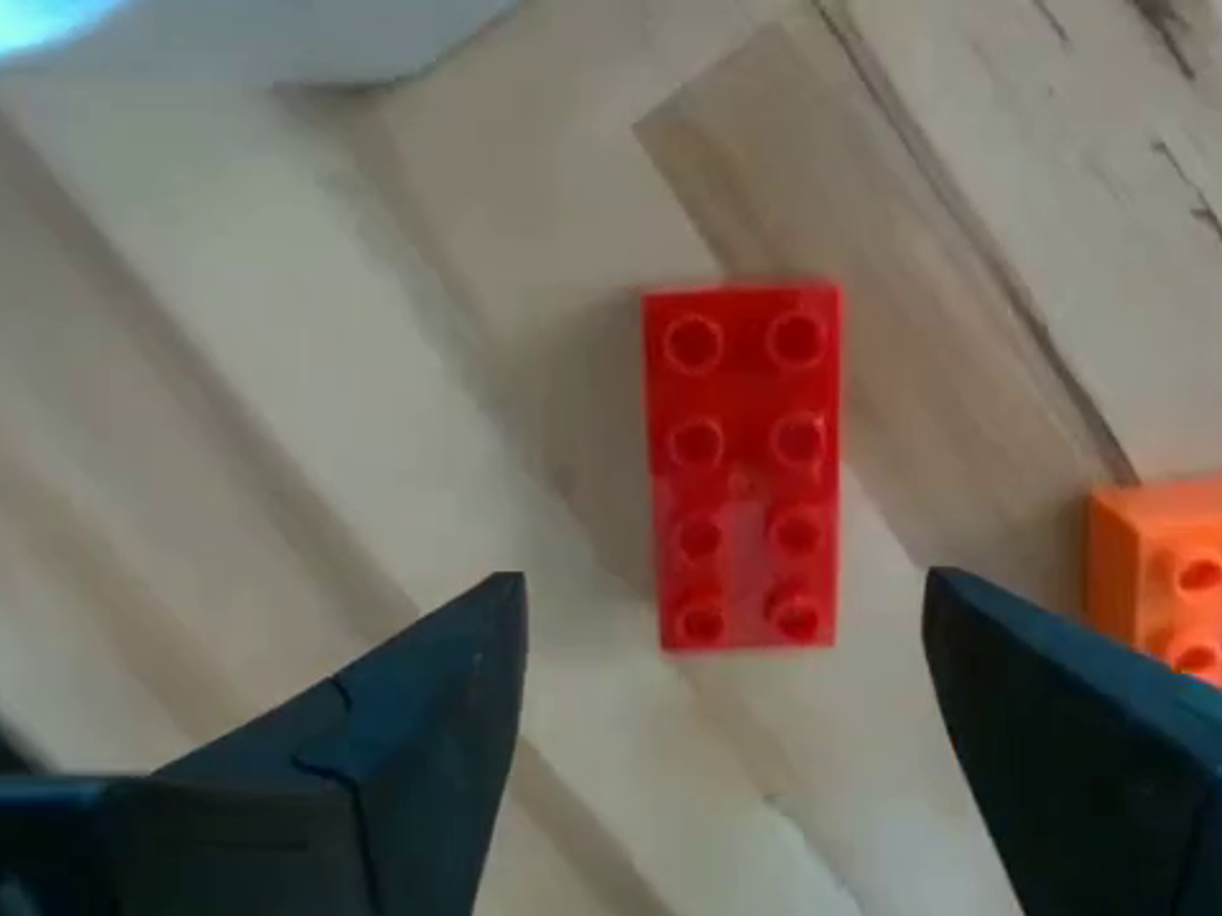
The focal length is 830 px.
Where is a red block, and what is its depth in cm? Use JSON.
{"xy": [738, 343], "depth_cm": 13.4}
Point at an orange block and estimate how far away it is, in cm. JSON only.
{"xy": [1210, 547], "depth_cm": 13.8}
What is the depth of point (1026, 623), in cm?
8.7
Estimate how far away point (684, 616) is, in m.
0.145
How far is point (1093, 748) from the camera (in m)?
0.071
